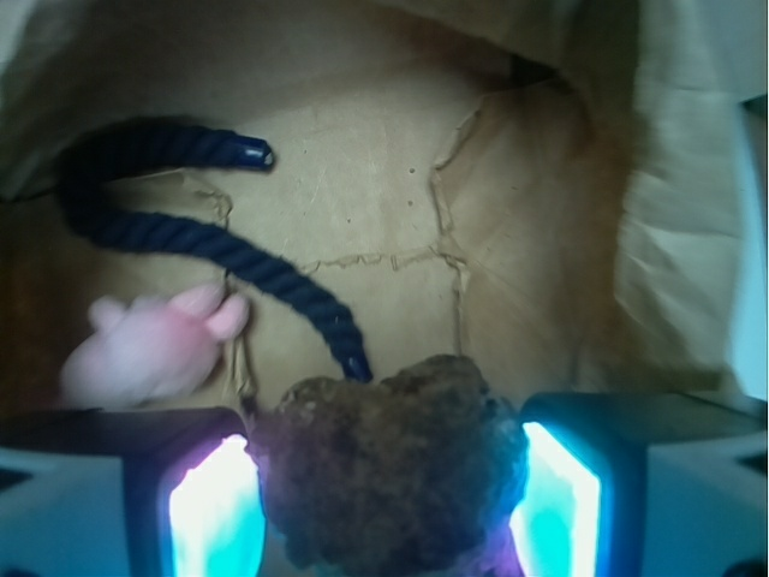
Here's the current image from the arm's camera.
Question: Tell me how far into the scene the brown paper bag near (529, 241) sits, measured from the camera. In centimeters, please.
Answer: 18.4cm or so.

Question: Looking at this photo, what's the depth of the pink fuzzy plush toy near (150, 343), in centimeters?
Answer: 14.9cm or so.

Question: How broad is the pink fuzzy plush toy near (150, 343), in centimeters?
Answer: 4.2cm

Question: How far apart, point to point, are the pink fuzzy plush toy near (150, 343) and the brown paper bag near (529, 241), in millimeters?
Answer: Roughly 169mm in a straight line.

